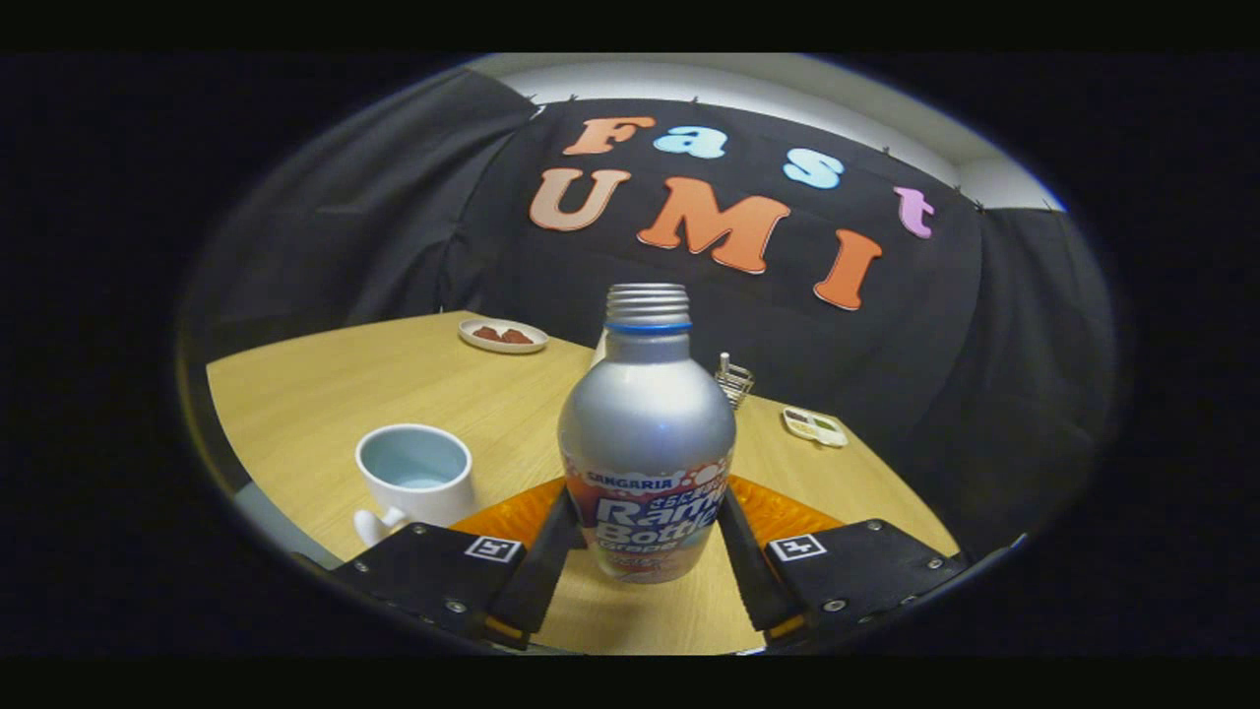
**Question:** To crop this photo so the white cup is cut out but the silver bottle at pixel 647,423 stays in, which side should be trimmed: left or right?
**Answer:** Left

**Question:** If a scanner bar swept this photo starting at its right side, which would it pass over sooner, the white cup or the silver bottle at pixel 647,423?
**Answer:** The silver bottle

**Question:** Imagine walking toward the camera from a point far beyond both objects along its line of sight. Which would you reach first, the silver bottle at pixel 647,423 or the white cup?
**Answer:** The white cup

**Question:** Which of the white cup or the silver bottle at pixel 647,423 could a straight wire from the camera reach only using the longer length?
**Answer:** The white cup

